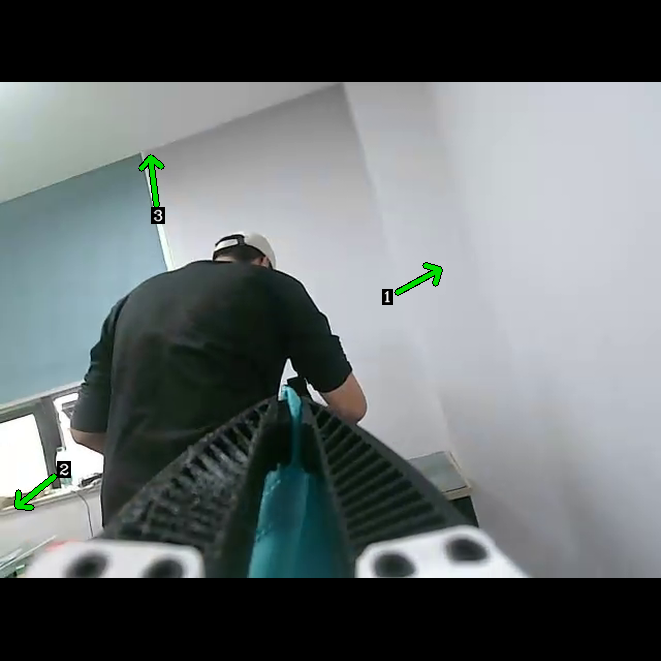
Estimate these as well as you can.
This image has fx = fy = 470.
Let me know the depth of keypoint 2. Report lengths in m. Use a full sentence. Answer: The camera is separated from keypoint 2 by 2.37 m.
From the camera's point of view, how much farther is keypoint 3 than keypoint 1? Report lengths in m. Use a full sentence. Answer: Along the viewing axis, keypoint 3 lies beyond keypoint 1 by 0.34 m.
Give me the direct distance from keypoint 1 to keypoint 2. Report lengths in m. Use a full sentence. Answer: Between keypoint 1 and keypoint 2, the distance is 2.40 m.
